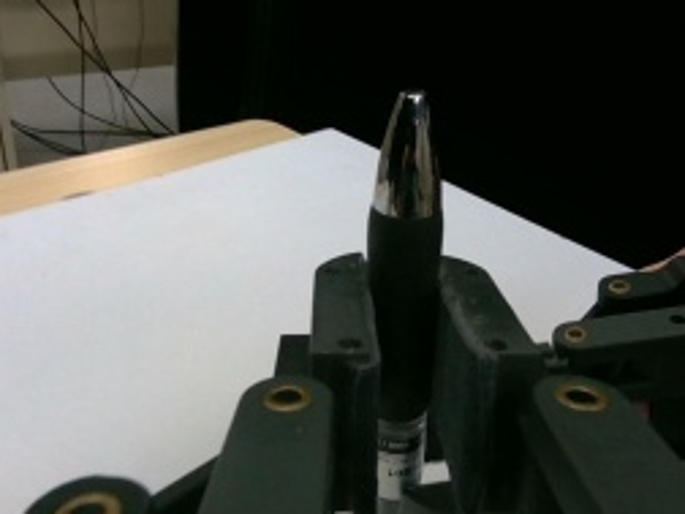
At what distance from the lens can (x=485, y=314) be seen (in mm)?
87

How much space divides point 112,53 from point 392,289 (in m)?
1.75

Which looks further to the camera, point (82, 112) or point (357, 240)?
point (82, 112)

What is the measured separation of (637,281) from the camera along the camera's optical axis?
152 millimetres

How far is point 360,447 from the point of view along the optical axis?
7.9 cm

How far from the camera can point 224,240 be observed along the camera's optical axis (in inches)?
15.58

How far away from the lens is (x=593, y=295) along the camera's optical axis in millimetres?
406

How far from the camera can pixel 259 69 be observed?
139.7 centimetres

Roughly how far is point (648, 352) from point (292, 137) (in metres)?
0.53

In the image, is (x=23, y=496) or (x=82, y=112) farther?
(x=82, y=112)

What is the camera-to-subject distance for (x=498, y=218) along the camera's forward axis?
48.5 cm

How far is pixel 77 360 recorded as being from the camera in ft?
0.94

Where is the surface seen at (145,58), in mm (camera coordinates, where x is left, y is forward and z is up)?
(566, 1694, 571)

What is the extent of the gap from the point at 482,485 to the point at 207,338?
0.829ft

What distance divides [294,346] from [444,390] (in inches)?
0.97

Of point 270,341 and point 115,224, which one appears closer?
point 270,341

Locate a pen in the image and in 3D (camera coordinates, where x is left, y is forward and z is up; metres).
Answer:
(403, 276), at (-0.010, 0.095, -0.003)

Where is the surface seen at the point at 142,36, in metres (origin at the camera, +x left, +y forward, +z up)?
(0.561, 1.655, 0.619)
